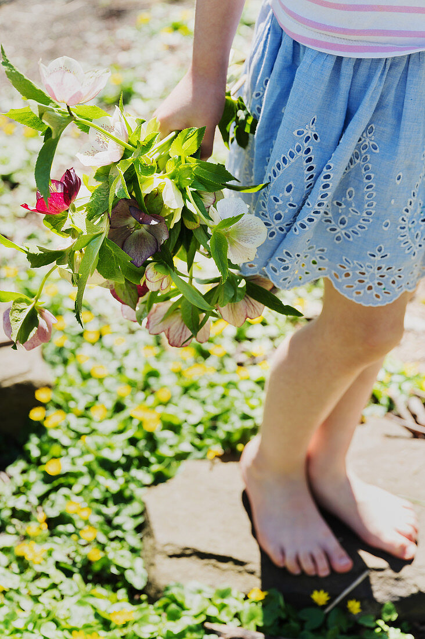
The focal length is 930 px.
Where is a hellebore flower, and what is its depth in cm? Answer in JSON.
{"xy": [71, 81], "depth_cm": 91.1}
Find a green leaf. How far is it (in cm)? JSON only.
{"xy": [87, 269], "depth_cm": 87.4}
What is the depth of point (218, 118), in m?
1.061
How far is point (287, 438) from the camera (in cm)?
129.8
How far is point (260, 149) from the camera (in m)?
1.114
